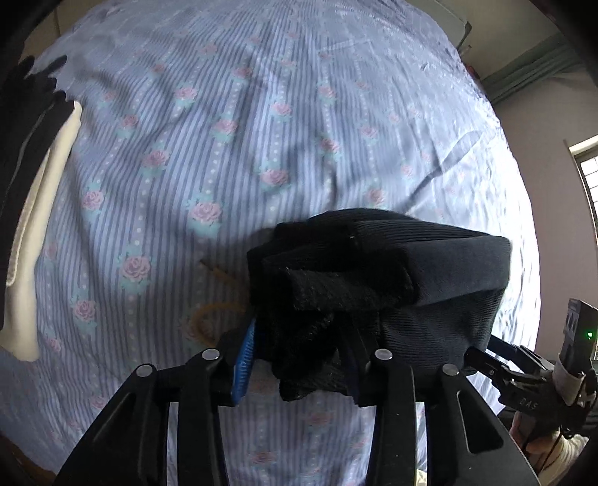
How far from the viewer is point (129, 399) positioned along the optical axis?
0.051m

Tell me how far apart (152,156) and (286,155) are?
0.394 feet

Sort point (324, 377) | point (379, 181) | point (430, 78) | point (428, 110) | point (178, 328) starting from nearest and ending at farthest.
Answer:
point (324, 377) → point (178, 328) → point (379, 181) → point (428, 110) → point (430, 78)

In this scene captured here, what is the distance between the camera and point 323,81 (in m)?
0.228

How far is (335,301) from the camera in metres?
0.104

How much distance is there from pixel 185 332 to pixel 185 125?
17.6 cm

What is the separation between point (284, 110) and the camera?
8.03 inches

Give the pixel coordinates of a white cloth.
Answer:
(41, 209)

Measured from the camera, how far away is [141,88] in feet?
0.506

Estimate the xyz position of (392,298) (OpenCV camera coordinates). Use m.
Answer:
(0.047, 0.023, 0.102)

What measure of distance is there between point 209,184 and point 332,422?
24.3 centimetres

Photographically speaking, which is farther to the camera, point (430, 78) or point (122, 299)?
point (430, 78)

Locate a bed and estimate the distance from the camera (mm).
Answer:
[232, 123], 183 mm

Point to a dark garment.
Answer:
(26, 123)

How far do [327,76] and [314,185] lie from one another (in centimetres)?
17.5

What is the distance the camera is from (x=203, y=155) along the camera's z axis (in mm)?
171

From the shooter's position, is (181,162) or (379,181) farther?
(379,181)

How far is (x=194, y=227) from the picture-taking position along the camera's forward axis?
0.528ft

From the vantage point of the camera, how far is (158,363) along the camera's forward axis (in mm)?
137

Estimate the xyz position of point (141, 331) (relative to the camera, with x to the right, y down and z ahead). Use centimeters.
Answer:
(-11.7, 6.0, 13.7)
